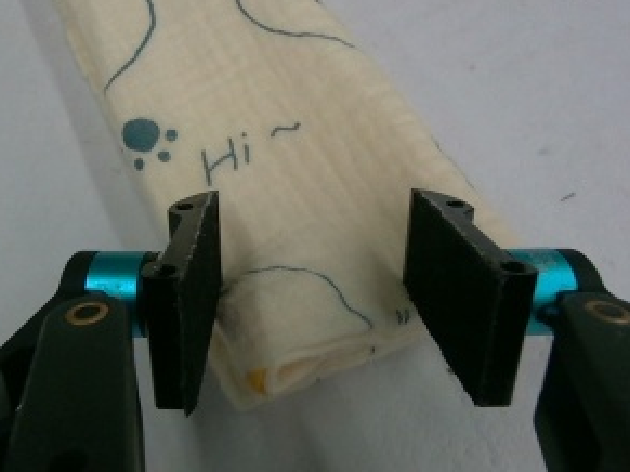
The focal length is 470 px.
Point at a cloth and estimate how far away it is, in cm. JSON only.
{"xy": [258, 113], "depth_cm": 13.3}
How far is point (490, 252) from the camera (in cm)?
7.2
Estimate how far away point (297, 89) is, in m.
0.14
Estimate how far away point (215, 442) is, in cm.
10.1
